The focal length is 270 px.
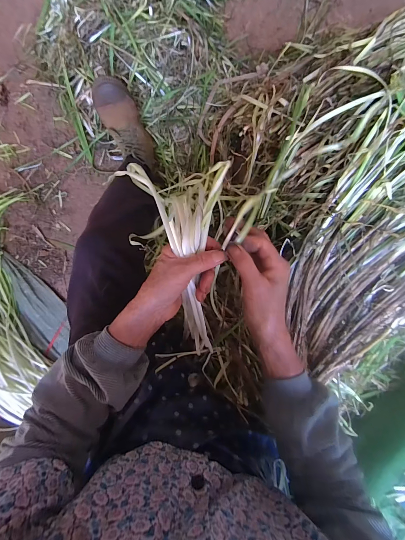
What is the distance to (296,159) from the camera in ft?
1.384

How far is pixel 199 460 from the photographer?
299mm

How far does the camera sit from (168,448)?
0.312 meters

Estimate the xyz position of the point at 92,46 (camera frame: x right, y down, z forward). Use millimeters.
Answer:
(-270, -548, 666)

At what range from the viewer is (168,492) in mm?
252

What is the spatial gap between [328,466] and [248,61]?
0.989 m

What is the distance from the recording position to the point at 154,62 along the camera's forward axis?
647 mm

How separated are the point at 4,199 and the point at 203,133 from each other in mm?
562

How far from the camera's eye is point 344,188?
0.386 m

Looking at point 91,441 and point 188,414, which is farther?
point 188,414

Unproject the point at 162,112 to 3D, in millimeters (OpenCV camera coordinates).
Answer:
(-103, -409, 709)

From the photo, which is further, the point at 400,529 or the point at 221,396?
the point at 400,529

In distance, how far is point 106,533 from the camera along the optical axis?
0.683ft

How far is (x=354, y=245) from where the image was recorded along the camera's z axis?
15.36 inches

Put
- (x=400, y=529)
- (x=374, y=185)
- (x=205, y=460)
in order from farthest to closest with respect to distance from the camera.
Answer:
(x=400, y=529), (x=374, y=185), (x=205, y=460)

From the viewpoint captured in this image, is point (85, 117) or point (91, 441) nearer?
point (91, 441)

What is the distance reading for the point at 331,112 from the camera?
40.3 centimetres

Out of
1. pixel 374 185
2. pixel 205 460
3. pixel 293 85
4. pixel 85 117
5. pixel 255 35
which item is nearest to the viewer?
pixel 205 460

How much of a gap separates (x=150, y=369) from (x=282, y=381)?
0.674ft

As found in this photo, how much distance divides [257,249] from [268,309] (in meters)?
0.067

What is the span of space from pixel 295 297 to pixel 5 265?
0.711m

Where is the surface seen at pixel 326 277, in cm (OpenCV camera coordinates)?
(18.9, 1.1, 41.5)

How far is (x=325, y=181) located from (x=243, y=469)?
16.10 inches
